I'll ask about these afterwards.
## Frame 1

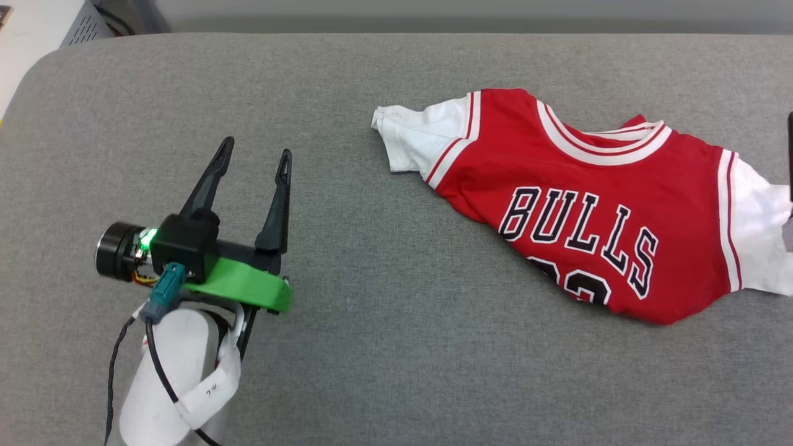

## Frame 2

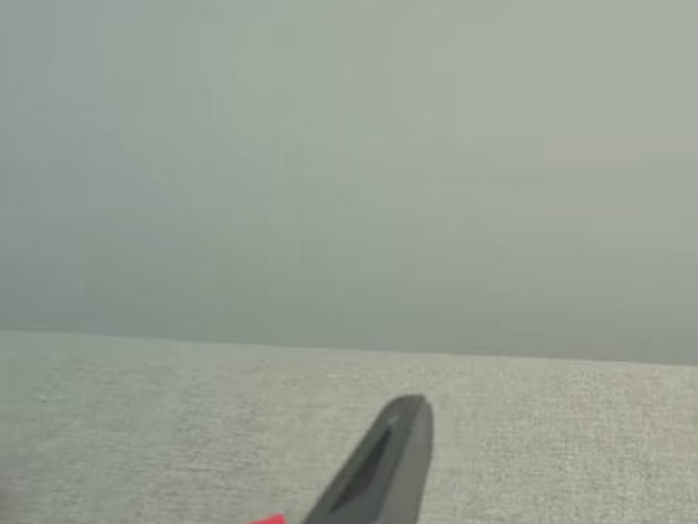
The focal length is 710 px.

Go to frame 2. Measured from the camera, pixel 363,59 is 473 mm away.
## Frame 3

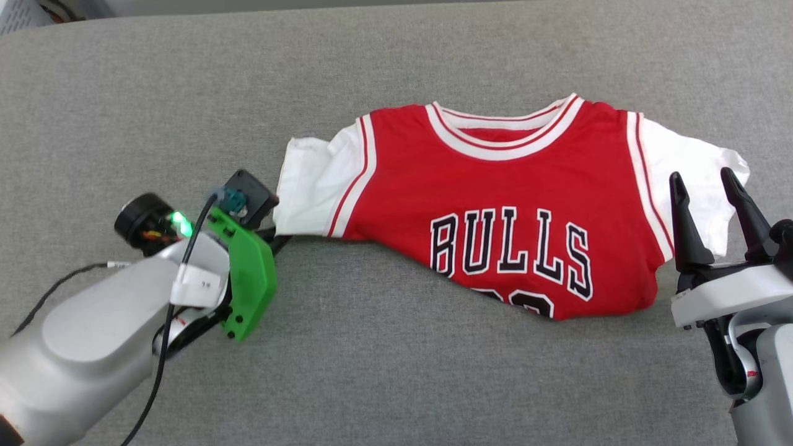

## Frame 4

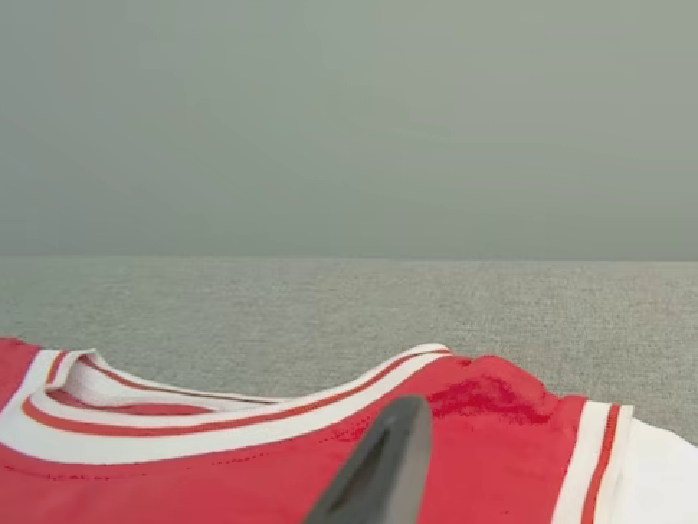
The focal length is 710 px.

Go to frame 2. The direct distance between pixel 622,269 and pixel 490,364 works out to 197 mm.
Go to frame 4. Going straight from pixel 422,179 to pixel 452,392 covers 352 mm.
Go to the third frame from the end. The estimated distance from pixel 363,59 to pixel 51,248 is 316 mm.
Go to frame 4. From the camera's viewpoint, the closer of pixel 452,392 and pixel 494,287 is pixel 452,392.
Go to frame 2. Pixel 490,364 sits 350 mm from the camera.
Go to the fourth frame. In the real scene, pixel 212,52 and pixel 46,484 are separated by 423 mm, point to point.
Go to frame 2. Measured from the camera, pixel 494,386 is 329 mm away.
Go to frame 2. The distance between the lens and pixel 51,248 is 641 mm.
